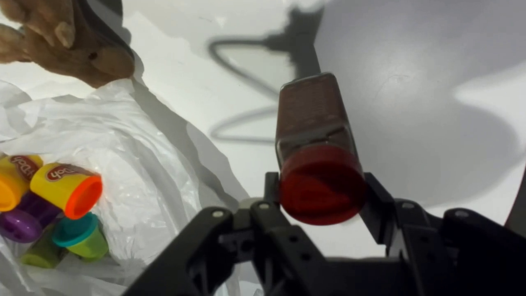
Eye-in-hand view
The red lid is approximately 4 centimeters in width.
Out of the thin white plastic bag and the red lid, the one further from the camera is the thin white plastic bag.
